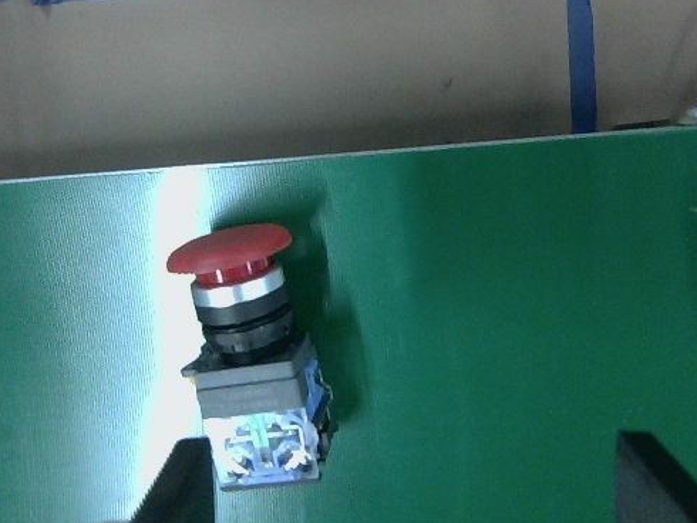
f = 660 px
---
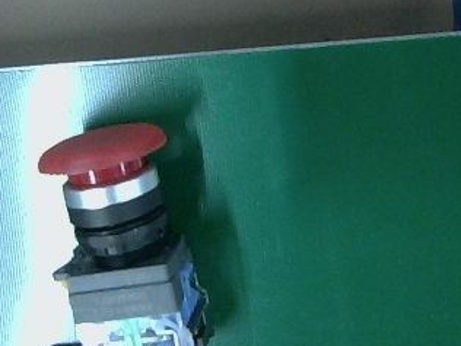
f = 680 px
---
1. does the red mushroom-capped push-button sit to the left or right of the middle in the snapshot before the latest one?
left
